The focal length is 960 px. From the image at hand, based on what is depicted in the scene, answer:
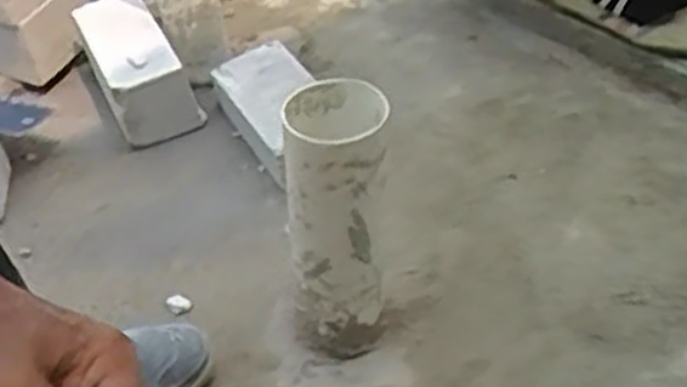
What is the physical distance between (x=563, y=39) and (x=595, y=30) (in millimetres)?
53

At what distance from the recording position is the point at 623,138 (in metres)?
1.15

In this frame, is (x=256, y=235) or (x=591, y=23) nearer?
(x=256, y=235)

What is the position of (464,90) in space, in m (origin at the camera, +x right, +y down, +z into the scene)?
(0.155, -0.132, 1.241)

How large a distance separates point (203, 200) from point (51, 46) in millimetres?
379

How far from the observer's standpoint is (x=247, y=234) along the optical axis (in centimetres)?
106.5

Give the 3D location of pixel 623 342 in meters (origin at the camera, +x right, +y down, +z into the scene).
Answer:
(0.267, 0.142, 0.939)

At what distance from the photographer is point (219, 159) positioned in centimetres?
119.5

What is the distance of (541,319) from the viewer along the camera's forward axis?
964 mm

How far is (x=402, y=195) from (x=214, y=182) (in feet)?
0.75

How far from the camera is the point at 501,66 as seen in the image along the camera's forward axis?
1270 mm

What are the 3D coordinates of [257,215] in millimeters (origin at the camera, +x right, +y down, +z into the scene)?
(-97, 25, 1095)

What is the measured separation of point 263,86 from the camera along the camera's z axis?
1.18m

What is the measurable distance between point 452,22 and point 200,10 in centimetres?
36.2

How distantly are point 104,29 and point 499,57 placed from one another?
1.712ft

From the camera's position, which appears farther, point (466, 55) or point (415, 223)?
point (466, 55)

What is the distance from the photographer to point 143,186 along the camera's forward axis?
1155 millimetres

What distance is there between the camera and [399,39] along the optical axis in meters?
1.36

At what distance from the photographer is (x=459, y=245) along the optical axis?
1.04 meters

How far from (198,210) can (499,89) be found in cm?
40.8

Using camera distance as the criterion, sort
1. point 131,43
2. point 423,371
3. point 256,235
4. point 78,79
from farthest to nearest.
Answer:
point 78,79, point 131,43, point 256,235, point 423,371

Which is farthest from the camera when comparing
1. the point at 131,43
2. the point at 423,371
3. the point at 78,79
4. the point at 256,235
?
the point at 78,79

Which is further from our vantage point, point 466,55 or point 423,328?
point 466,55
